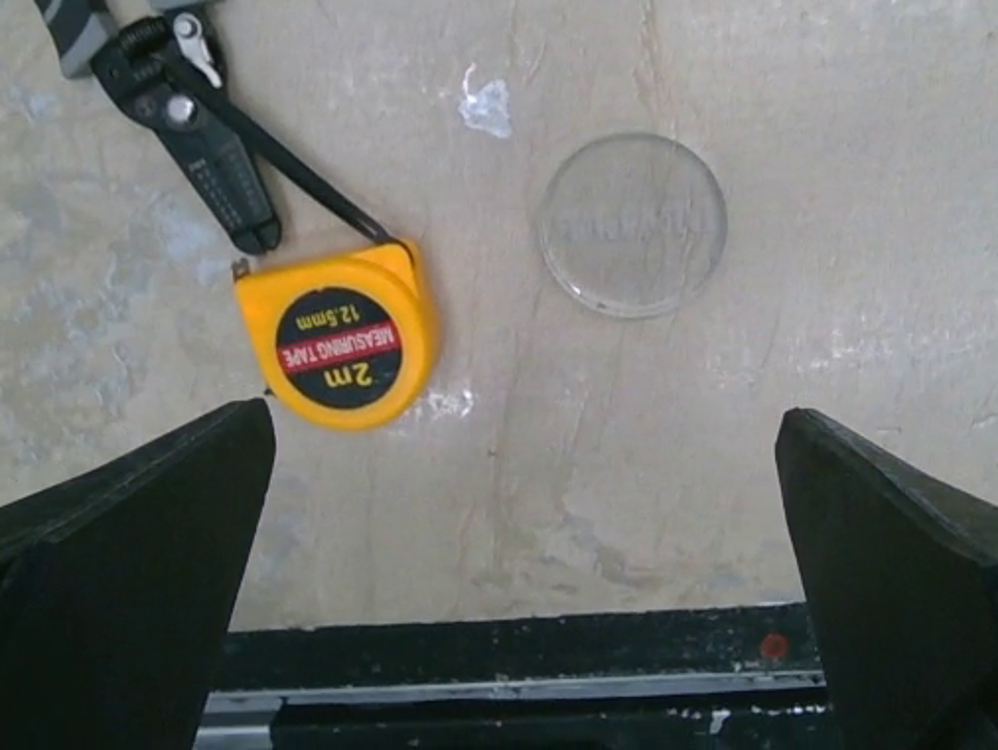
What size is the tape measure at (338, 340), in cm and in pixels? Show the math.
Actual span ≈ 5.8 cm
Opposite edges: (255, 351), (437, 327)
Span in the image = √((437 − 255)² + (351 − 327)²) = 184 px
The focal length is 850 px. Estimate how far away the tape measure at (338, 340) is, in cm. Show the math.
Distance from the camera = focal length × actual span ÷ span in the image = 850 × 5.8 ÷ 184 = 26.8 cm
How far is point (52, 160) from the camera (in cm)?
27.6
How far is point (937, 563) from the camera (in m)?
0.09
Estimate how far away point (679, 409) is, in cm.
28.3
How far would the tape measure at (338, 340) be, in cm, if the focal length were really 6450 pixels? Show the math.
Distance from the camera = focal length × actual span ÷ span in the image = 6450 × 5.8 ÷ 184 = 203.3 cm
